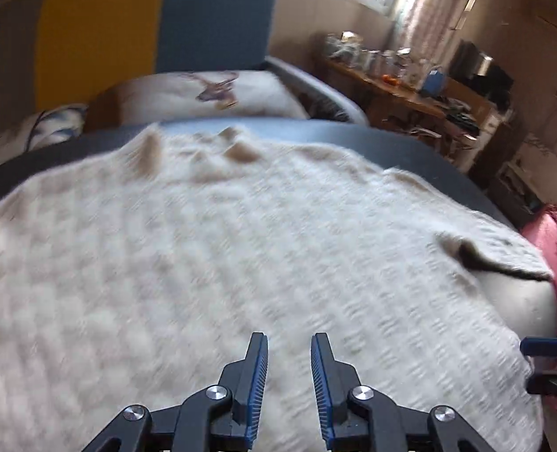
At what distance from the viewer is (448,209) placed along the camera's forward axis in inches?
13.26

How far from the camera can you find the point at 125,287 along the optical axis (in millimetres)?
146

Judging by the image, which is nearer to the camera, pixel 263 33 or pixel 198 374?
pixel 198 374

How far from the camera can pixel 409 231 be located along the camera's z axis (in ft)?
0.854

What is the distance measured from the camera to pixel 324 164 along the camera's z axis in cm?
30.8

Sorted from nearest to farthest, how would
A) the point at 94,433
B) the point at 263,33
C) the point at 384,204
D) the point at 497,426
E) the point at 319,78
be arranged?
1. the point at 94,433
2. the point at 497,426
3. the point at 384,204
4. the point at 263,33
5. the point at 319,78

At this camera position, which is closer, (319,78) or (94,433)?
(94,433)

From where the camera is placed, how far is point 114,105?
0.637 m

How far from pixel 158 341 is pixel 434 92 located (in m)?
2.069

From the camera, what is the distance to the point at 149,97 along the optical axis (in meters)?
0.557

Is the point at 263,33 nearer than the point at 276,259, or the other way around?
the point at 276,259

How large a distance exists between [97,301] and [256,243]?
117mm

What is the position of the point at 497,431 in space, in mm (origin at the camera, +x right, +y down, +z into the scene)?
(176, 154, 114)

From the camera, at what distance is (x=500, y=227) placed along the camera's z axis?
40.0cm

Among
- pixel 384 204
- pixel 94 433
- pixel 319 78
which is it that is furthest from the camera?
pixel 319 78

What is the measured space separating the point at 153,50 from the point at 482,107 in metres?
2.084

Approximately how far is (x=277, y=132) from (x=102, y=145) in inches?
9.02

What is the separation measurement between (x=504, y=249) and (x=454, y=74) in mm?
2138

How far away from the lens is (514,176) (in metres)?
1.859

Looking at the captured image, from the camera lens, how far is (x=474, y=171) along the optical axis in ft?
7.165

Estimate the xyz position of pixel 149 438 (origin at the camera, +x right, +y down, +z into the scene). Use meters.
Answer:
(-0.039, 0.059, 0.054)

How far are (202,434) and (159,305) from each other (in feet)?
0.339

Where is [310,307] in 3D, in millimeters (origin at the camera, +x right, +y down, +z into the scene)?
(20, 52, 169)
